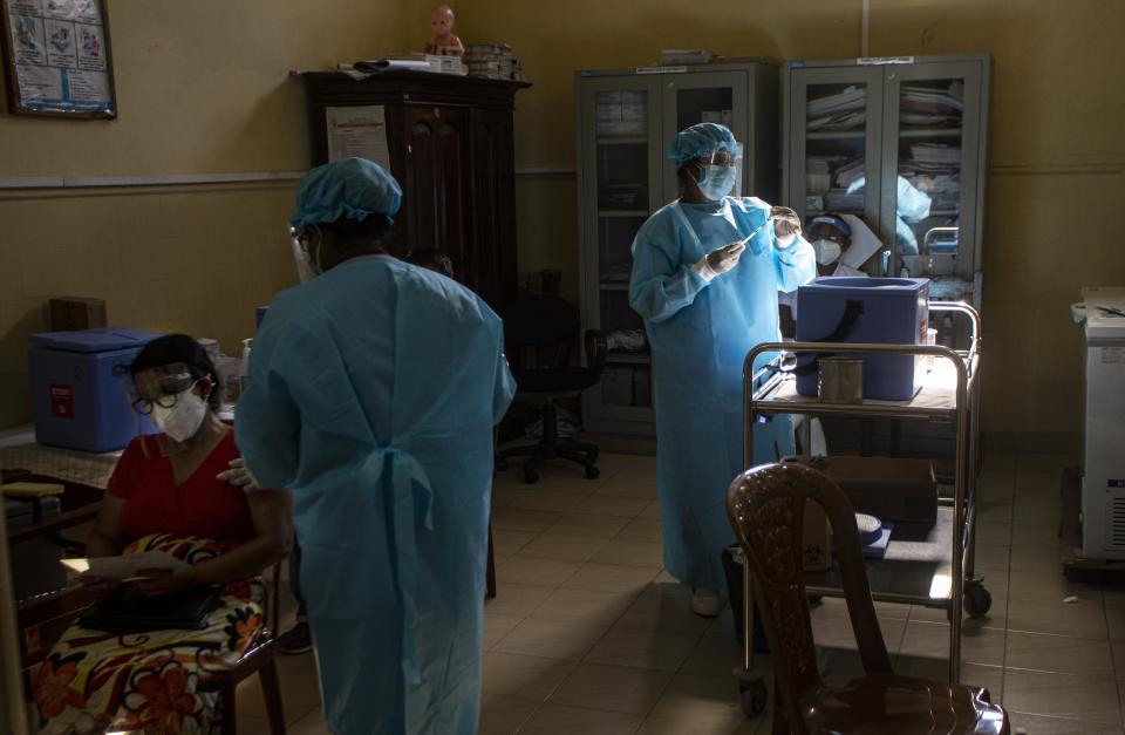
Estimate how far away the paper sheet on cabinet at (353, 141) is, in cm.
494.1
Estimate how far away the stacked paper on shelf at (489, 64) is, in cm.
545.7
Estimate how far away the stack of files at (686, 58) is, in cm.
530.5
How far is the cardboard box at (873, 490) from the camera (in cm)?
306.4
